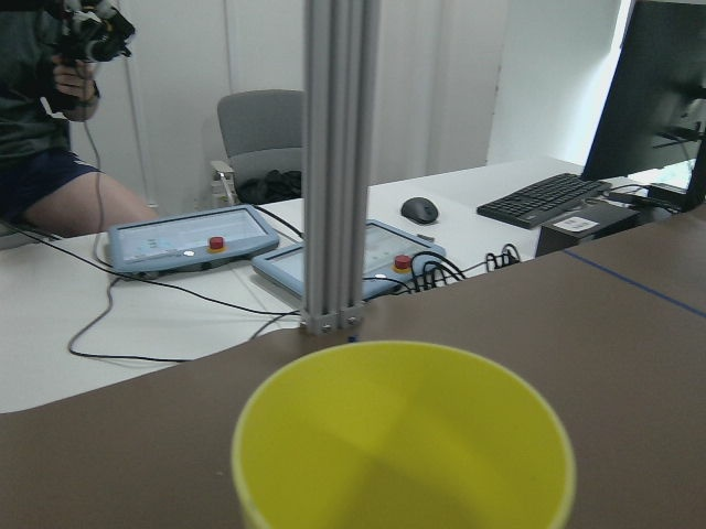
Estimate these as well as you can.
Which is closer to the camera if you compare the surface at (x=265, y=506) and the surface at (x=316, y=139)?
That would be the surface at (x=265, y=506).
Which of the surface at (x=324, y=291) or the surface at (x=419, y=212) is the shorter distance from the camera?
The closer one is the surface at (x=324, y=291).
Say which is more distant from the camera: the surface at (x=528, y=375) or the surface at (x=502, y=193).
My answer is the surface at (x=502, y=193).
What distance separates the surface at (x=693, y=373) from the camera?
Estimated at 50.8 cm.
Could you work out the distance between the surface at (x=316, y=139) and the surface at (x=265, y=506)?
approx 40.0 cm
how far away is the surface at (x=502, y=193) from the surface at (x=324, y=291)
Somewhere around 63.3 cm.
